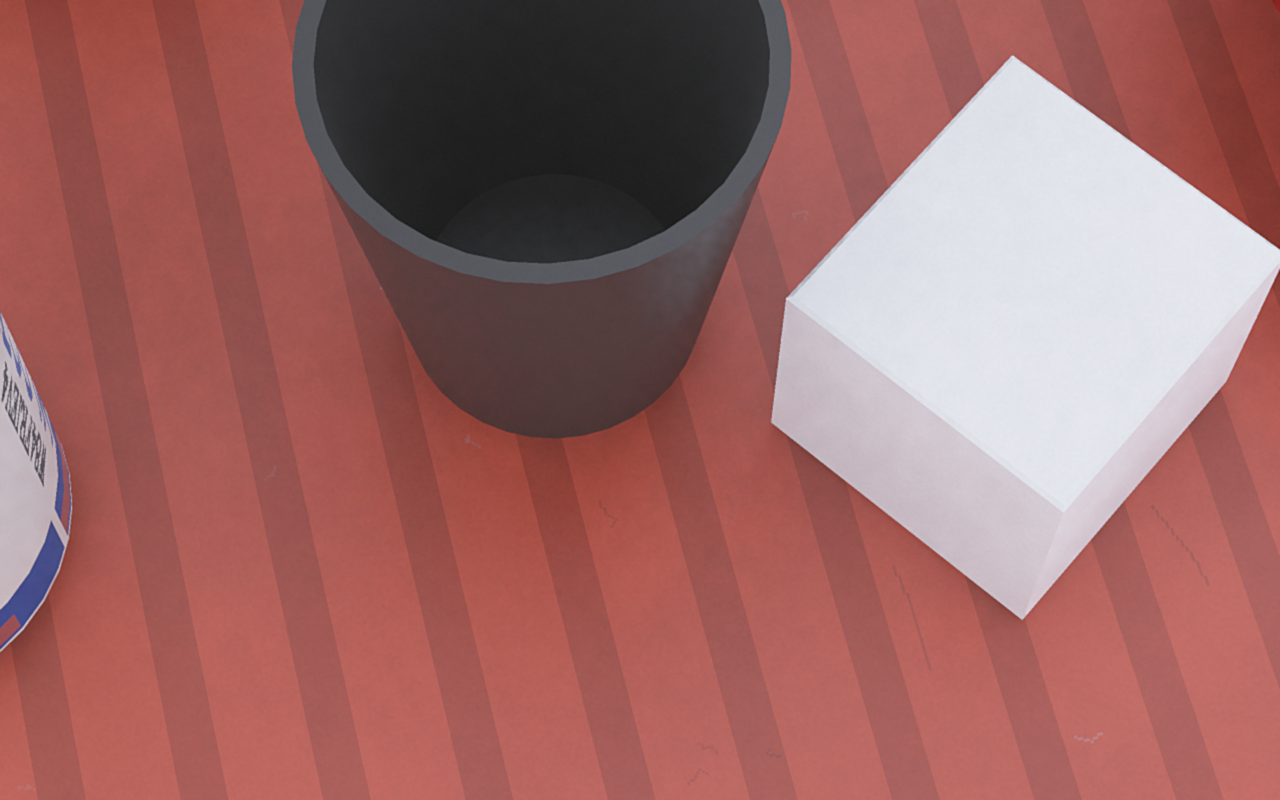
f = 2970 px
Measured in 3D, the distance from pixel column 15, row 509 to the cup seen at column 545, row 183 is 108 millimetres.
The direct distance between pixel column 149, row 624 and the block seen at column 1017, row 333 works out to 142 millimetres.
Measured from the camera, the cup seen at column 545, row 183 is 490 millimetres away.
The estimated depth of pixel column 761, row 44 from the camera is 418 millimetres.
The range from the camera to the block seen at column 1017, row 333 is 431 millimetres.
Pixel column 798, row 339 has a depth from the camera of 442 millimetres.
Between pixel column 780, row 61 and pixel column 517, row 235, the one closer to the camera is pixel column 780, row 61.
